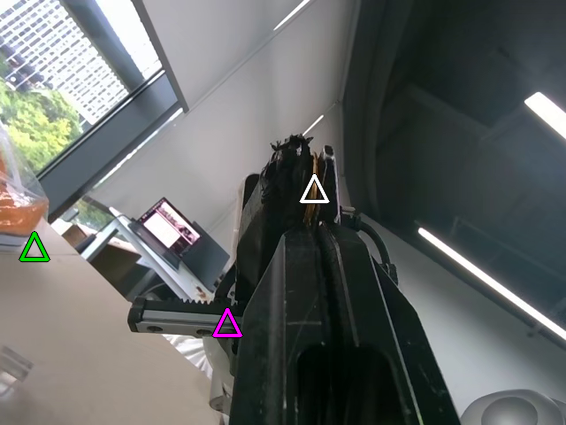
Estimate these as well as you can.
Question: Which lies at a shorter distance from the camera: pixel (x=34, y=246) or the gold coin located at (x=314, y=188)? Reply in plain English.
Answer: From the camera's viewpoint, the closer of pixel (x=34, y=246) and the gold coin located at (x=314, y=188) is the gold coin located at (x=314, y=188).

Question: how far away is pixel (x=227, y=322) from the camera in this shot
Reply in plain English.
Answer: The depth of pixel (x=227, y=322) is 4.7 in.

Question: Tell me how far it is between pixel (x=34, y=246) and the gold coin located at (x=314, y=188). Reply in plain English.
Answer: The straight-line distance between pixel (x=34, y=246) and the gold coin located at (x=314, y=188) is 25.6 in.

